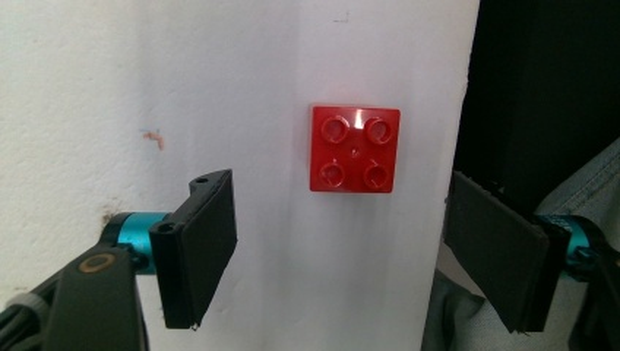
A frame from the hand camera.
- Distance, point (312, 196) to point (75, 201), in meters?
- roughly 0.121 m
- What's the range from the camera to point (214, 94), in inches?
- I'd estimate 5.9 in.
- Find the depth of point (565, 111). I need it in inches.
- About 9.3 in from the camera.
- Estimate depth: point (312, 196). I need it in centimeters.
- It's about 16.2 cm away.
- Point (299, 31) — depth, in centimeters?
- It's roughly 14.4 cm from the lens.
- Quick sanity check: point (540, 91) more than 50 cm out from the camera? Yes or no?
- no
